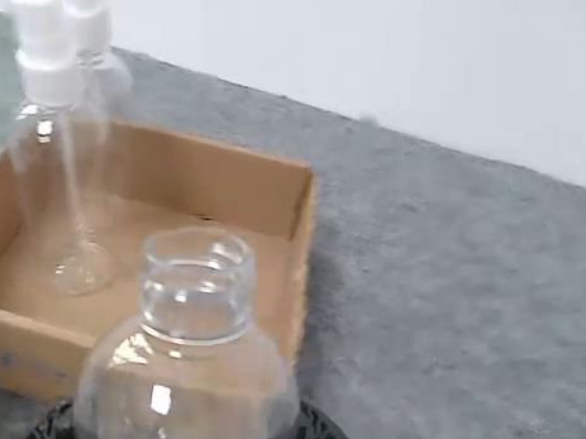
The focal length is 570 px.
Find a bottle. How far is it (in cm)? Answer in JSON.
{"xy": [187, 401], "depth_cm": 10.6}
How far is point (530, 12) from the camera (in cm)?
37.8
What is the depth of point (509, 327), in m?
0.325
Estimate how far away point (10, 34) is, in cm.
48.3
